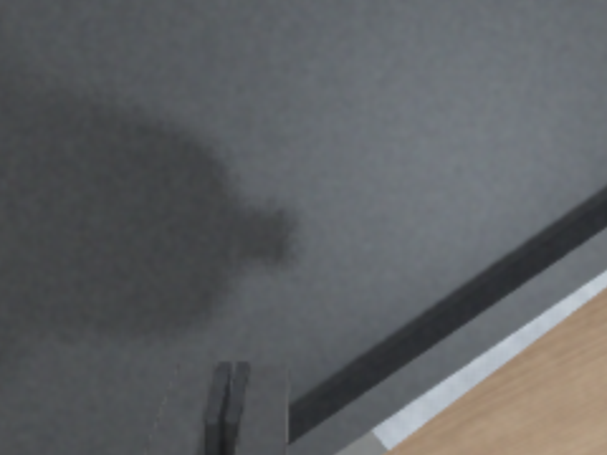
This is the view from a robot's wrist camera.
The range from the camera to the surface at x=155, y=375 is 7.0in.
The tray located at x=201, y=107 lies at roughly 6.6in from the camera.
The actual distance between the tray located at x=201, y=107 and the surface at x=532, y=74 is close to 2.6in.
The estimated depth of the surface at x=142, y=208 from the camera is 6.7in.
